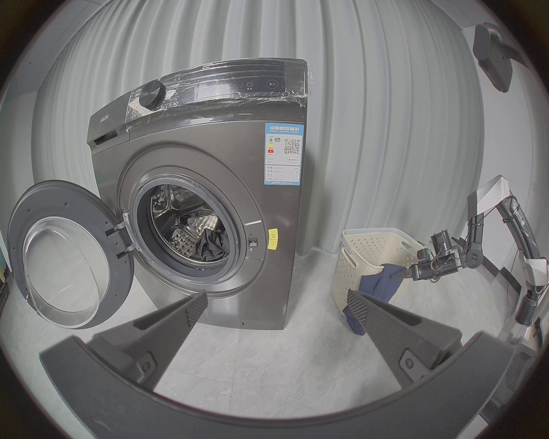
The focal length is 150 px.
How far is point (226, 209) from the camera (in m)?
0.30
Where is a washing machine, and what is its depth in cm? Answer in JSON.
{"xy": [229, 143], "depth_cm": 23.7}
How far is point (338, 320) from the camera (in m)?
0.57
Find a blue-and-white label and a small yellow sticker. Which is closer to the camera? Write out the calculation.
Blue-and-white label: pixel (284, 153), depth ~ 24.6 cm
Small yellow sticker: pixel (273, 239), depth ~ 32.3 cm
Depths: 24.6 < 32.3
Closer: blue-and-white label
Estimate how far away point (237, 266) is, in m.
0.37
